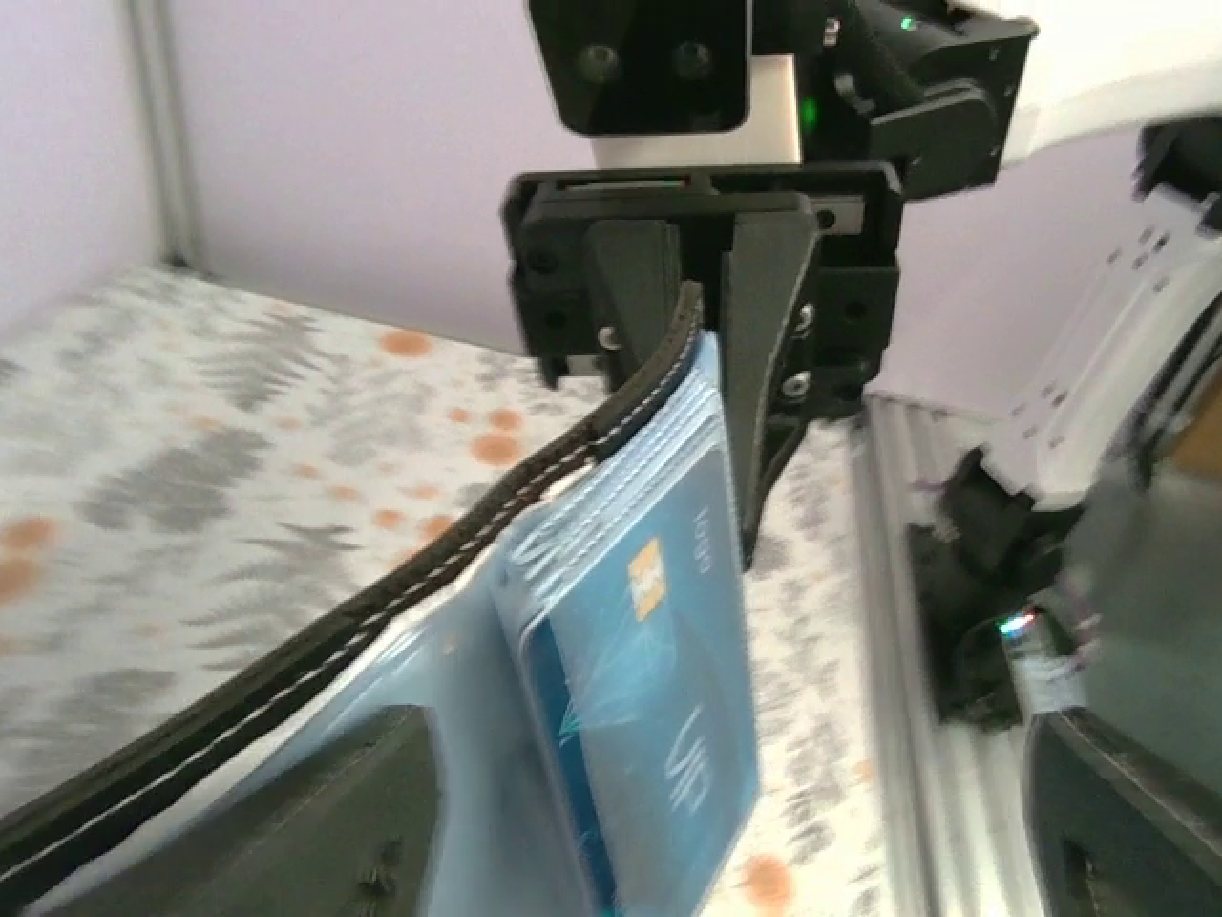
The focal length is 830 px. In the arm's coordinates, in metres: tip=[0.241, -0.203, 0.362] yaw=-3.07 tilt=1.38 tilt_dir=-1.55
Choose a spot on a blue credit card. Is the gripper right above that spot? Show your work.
Blue credit card: at (644, 709)
Spot straight below the gripper: below the picture
Offset right in the picture ~ -0.008 m
Offset up in the picture ~ 0.024 m
Picture right, in the arm's axes = (cos(yaw), sin(yaw)) = (cos(-3.07), sin(-3.07)) = (-0.997, -0.072)
Picture up, in the arm's axes = (-sin(yaw), cos(yaw)) = (0.072, -0.997)
Move = offset right * picture right + offset up * picture up = -0.008 * (-0.997, -0.072) + 0.024 * (0.072, -0.997) = (0.010, -0.023) m
Target = tip + move = (0.241, -0.203) + (0.010, -0.023) = (0.251, -0.226) m
Length of the move = sqrt(0.010**2 + (-0.023)**2) = 0.025 m
Lined up (within 0.02 m)? 0.025 >= 0.02, so no
